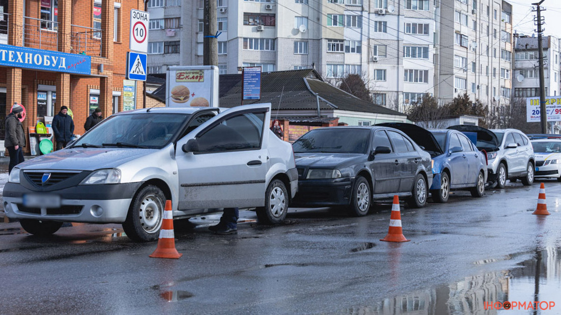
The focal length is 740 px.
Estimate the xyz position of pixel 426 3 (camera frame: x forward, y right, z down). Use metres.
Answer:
(79.12, 15.49, -16.46)

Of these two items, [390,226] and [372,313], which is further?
[390,226]

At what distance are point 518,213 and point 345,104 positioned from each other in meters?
35.7

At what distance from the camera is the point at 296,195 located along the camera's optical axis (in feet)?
40.4

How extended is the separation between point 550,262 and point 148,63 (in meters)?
74.4

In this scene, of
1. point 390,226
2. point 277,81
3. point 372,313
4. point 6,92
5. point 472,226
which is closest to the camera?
point 372,313

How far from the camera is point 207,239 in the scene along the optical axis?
9.40 meters

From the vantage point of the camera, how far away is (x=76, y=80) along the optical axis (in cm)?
3059

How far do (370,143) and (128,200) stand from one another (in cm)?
568

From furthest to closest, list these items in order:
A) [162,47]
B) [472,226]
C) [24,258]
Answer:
1. [162,47]
2. [472,226]
3. [24,258]

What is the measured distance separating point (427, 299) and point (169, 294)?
205cm

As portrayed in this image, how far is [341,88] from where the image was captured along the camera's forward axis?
70562mm

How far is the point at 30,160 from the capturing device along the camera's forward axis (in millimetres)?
9344

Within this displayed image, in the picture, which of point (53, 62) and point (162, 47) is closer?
point (53, 62)

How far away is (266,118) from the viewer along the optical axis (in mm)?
10773

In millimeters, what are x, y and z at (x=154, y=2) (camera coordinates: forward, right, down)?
(79125, -13398, -16505)

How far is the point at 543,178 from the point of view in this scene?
27656 mm

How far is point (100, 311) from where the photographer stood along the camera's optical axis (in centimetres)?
532

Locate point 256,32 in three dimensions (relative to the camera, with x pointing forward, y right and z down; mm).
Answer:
(72125, -2288, -12144)

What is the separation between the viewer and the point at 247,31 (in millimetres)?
72000

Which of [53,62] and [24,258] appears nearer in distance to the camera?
[24,258]

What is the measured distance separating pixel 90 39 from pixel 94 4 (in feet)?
5.50

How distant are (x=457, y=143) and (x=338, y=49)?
58.0m
